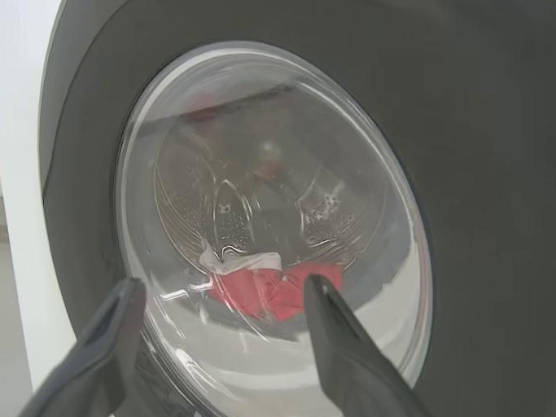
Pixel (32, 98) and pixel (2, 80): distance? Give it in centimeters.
3.2 cm
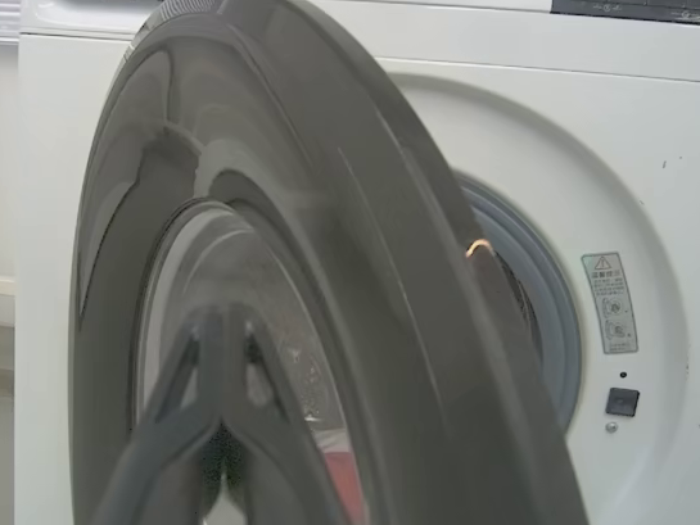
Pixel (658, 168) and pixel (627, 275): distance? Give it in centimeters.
8.0 cm
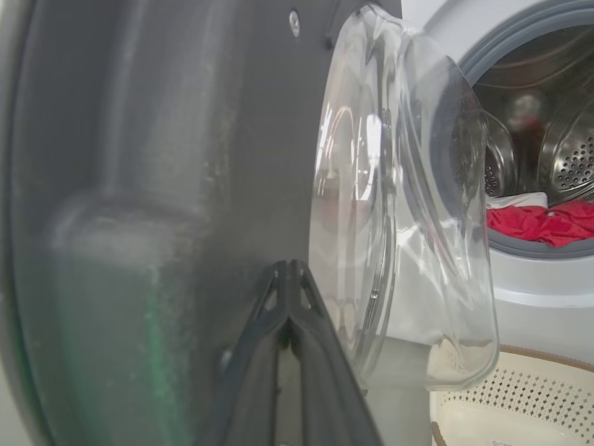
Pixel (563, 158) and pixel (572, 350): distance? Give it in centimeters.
42.3 cm
